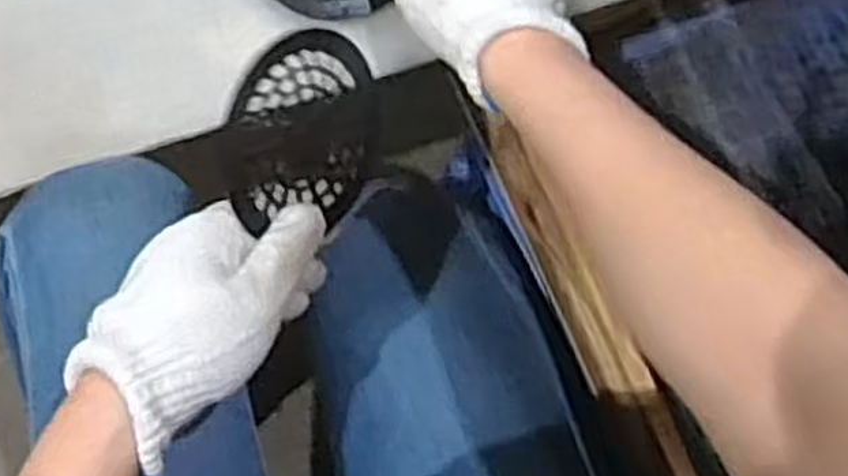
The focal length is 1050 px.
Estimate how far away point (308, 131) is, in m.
0.477
